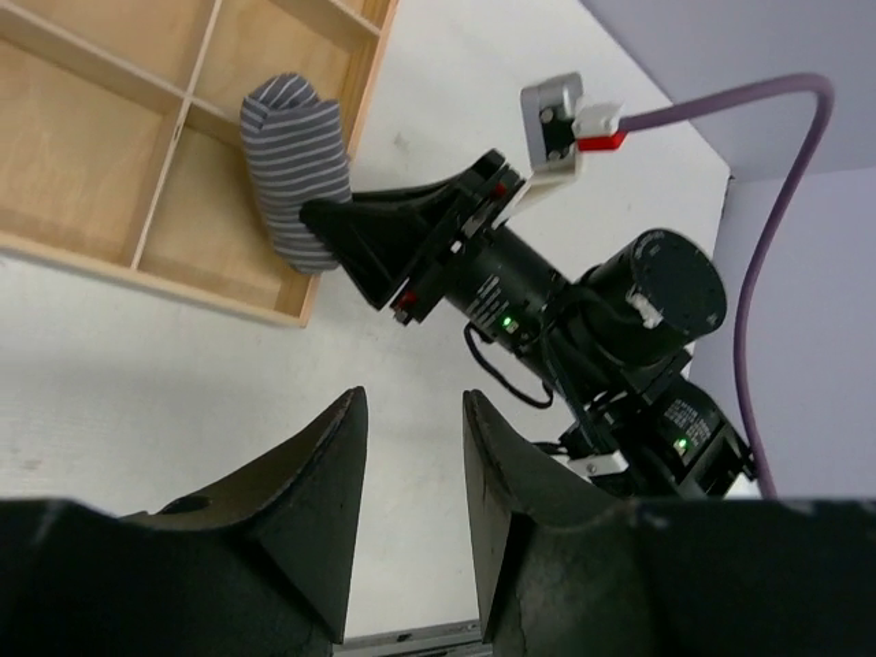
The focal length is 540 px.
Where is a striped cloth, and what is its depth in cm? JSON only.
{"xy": [290, 129], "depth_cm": 29.7}
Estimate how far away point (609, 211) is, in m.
0.674
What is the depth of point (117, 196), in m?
0.336
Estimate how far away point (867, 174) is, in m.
0.781
